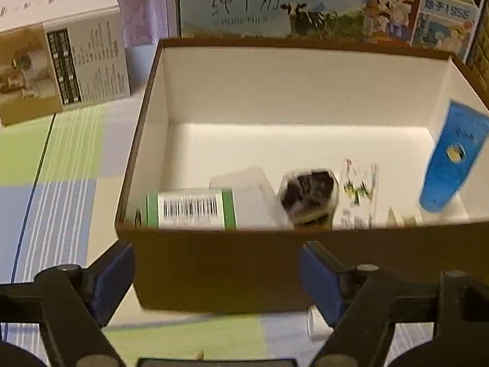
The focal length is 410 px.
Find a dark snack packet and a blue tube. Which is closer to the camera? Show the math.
Dark snack packet: at (307, 191), depth ≈ 36.2 cm
Blue tube: at (453, 154), depth ≈ 32.6 cm
Depths: 32.6 < 36.2
Answer: blue tube
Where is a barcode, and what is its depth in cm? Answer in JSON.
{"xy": [187, 208], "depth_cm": 25.3}
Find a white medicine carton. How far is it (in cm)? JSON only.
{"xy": [356, 185], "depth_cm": 38.3}
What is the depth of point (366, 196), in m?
0.37
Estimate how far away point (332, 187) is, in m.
0.35
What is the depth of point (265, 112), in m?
0.48
